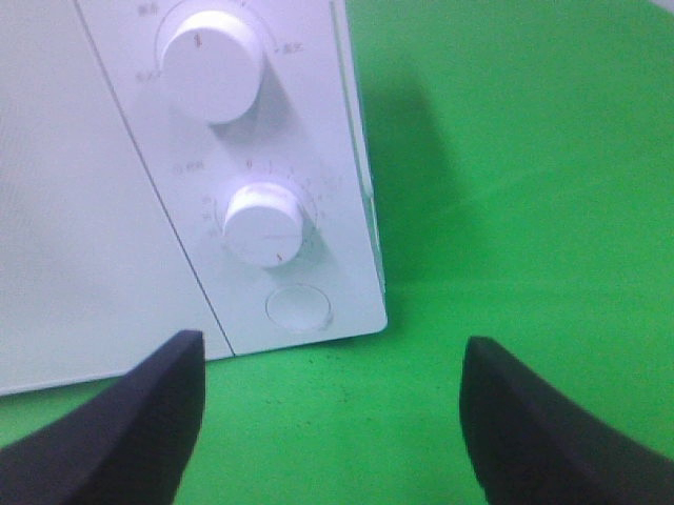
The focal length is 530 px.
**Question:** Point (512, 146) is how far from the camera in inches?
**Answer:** roughly 18.5 inches

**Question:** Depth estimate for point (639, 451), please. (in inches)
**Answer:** roughly 3.0 inches

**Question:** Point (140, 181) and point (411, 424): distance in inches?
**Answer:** roughly 7.0 inches

